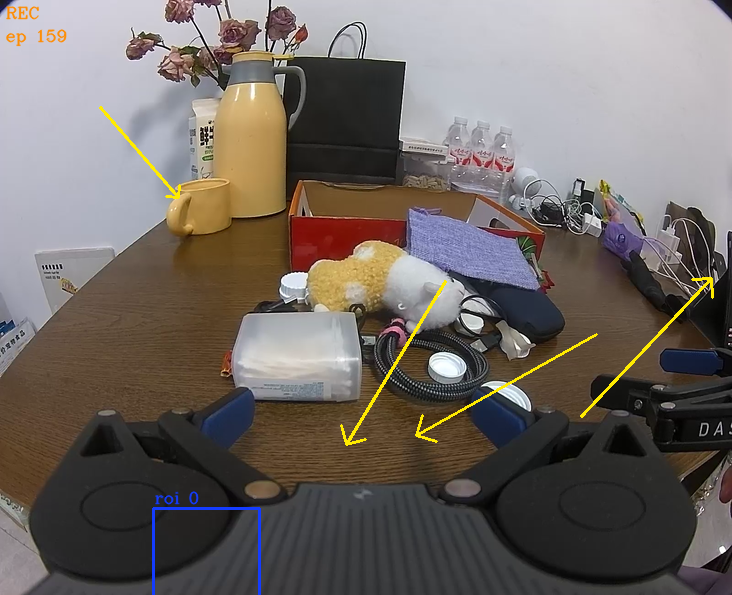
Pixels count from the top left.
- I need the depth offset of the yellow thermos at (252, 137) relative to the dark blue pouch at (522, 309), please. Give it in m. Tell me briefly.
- 0.20 m, approximately.
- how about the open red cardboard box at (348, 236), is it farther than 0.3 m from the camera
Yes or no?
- Yes.
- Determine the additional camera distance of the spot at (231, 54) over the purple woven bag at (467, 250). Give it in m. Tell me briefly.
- Around 0.12 m deeper.
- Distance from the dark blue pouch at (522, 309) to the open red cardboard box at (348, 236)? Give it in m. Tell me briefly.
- roughly 0.20 m
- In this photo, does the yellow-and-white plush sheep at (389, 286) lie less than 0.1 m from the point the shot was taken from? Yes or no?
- No.
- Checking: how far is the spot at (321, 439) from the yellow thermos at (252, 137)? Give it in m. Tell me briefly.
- Best guess: 0.51 m.
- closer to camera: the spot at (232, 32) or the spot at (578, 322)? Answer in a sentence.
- The spot at (578, 322) is closer to the camera.
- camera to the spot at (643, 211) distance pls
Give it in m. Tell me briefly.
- 0.86 m from the camera.
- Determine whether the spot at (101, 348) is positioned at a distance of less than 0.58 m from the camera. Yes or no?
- Yes.
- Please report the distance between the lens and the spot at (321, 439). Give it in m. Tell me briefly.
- 0.20 m.
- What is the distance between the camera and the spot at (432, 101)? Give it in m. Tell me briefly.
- 0.72 m.
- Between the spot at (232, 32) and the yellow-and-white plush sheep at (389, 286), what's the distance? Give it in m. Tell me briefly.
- Roughly 0.56 m.
